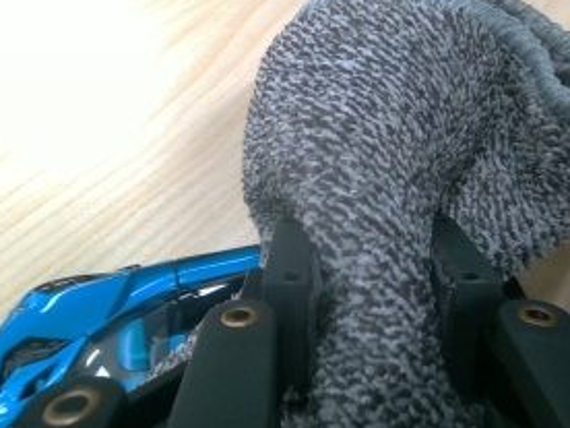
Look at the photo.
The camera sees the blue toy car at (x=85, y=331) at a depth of 5 inches.
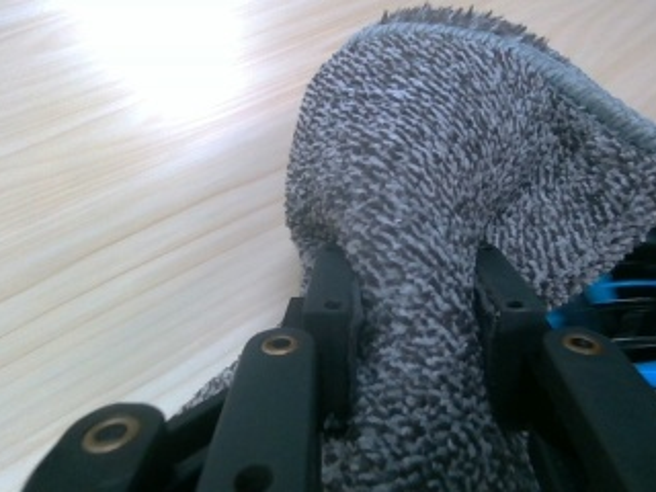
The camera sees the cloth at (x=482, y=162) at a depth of 4 inches.
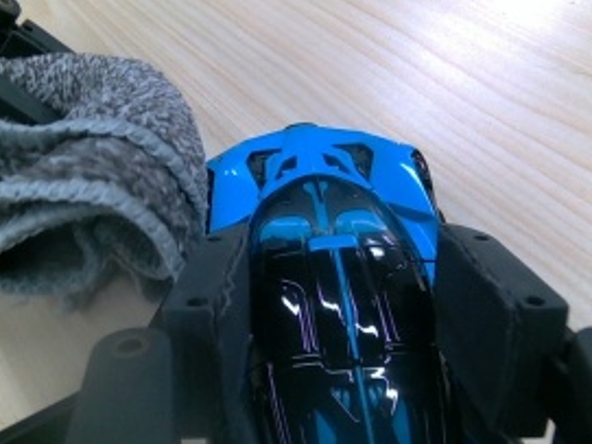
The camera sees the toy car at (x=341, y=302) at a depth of 3 inches.
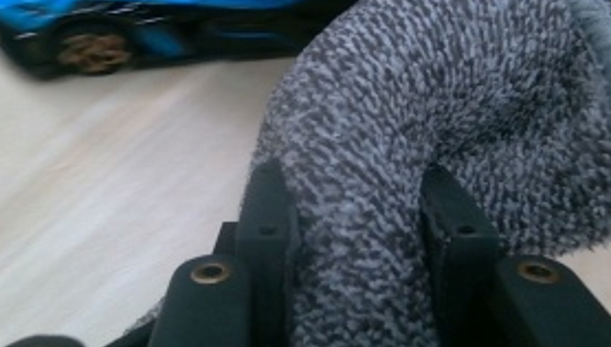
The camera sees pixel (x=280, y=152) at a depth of 3 inches.
